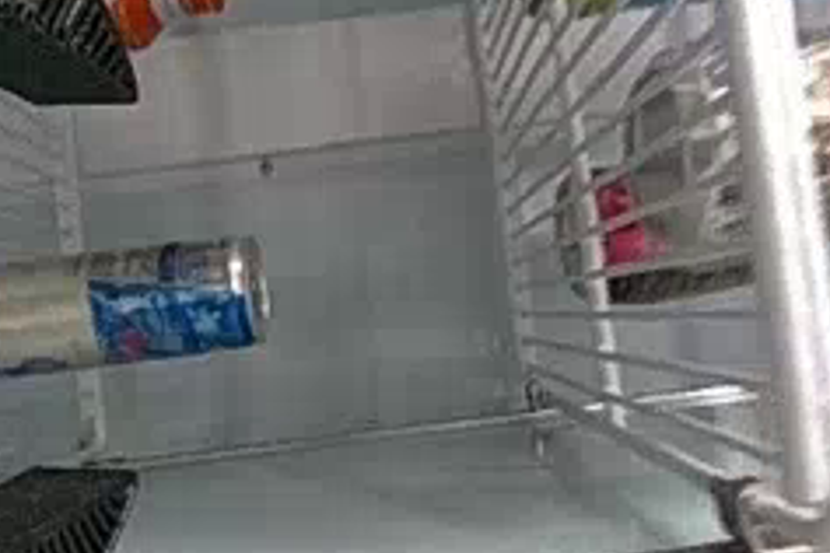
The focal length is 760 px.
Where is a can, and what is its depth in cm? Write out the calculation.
Location: (162, 302)
Edge pixels: (104, 255), (117, 363)
Span in pixels = √((117 − 104)² + (363 − 255)²) = 109 px
Real span ≈ 4.8 cm
Depth = focal length × real span ÷ span in pixels = 760 × 4.8 ÷ 109 = 33.5 cm
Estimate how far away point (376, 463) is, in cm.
39.6
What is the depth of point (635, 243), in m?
0.33
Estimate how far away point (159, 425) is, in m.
0.49
